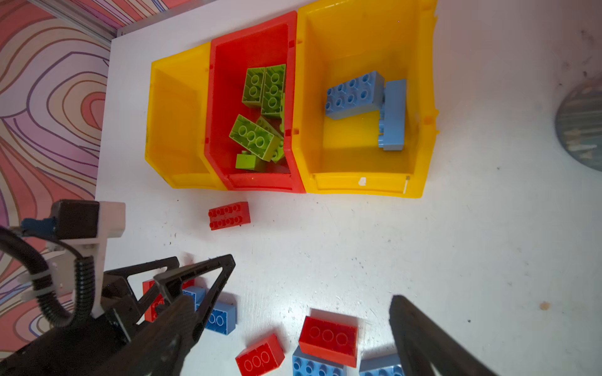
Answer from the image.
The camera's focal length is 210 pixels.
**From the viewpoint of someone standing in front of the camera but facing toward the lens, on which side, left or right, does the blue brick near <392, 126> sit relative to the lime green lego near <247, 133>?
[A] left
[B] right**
A

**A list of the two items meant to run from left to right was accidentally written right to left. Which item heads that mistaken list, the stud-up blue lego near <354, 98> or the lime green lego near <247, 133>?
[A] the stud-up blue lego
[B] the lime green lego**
A

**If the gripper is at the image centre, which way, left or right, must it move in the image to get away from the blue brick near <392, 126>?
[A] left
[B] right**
A

